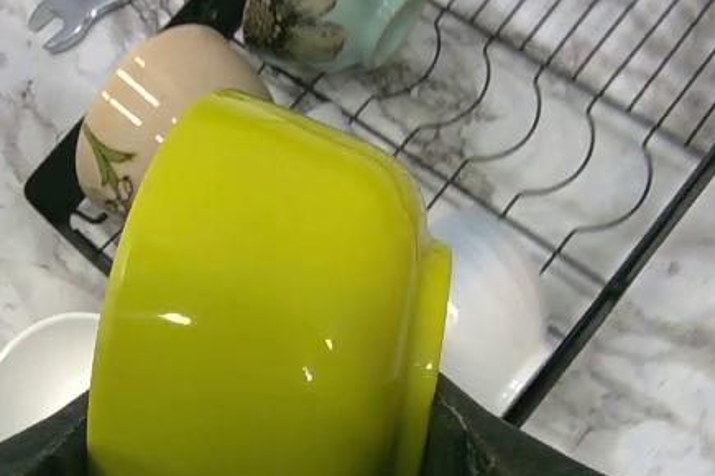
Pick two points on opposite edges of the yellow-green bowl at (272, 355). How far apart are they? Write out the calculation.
Real size: about 5.8 cm
Edges: (99, 327), (437, 379)
Size in pixels = sqrt((437 - 99)^2 + (379 - 327)^2) = 342 px
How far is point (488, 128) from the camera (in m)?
0.394
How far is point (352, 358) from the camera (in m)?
0.102
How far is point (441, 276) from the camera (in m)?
0.121
